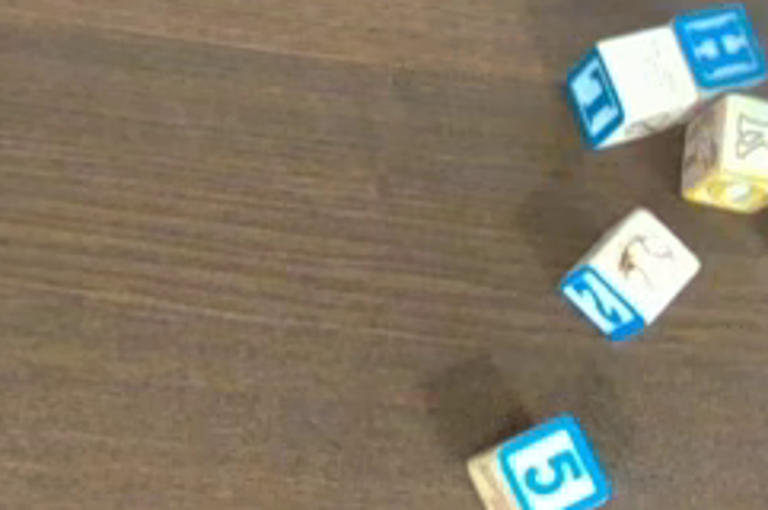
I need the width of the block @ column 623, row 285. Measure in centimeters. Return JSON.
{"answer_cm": 4.0}
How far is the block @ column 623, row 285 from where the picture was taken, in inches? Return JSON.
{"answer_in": 13.9}
